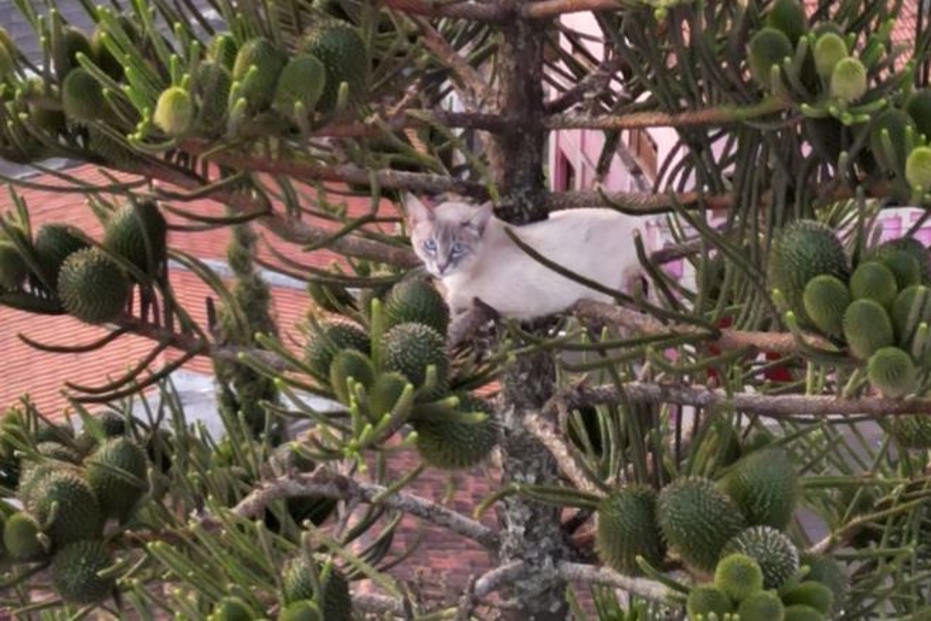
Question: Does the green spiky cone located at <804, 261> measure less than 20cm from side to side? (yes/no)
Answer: Yes

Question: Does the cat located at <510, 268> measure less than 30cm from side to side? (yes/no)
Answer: Yes

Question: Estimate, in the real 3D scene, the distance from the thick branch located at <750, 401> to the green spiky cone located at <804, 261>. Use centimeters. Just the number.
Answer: 44.0

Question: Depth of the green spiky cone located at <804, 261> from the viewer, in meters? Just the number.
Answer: 2.721

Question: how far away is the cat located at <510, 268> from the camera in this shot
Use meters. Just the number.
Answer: 3.337

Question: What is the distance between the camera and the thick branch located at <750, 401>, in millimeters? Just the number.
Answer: 3116

